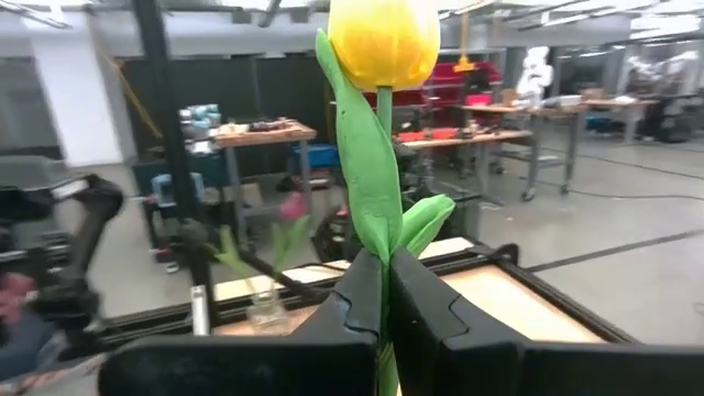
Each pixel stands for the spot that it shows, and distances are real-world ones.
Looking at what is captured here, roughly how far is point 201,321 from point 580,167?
5.38 metres

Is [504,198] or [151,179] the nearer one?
[151,179]

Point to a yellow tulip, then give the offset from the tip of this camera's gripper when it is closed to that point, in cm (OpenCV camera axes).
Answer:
(383, 41), offset (-0.2, -6.3, -0.9)

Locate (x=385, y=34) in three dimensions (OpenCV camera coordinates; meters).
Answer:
(0.009, -0.047, 0.100)

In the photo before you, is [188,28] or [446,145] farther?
[188,28]

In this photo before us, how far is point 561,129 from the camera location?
473.7cm

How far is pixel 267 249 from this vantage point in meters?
2.99

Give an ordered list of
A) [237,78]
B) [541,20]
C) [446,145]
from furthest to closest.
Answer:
[541,20] → [237,78] → [446,145]

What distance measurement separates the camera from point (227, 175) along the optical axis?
2.76 meters

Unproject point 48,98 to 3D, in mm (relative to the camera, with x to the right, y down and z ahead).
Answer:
(-3989, -1327, 4598)

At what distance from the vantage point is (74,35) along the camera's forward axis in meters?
4.57

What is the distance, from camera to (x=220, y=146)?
8.738 ft

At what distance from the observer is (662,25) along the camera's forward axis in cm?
508.9

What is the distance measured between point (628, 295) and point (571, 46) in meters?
4.52

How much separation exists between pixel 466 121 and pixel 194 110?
2957mm

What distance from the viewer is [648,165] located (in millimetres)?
4638

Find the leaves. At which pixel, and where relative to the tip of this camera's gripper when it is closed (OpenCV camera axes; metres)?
(369,165), offset (-0.006, -0.028, -0.006)

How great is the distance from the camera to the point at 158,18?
58.8 cm

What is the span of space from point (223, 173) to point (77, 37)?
146.75 inches
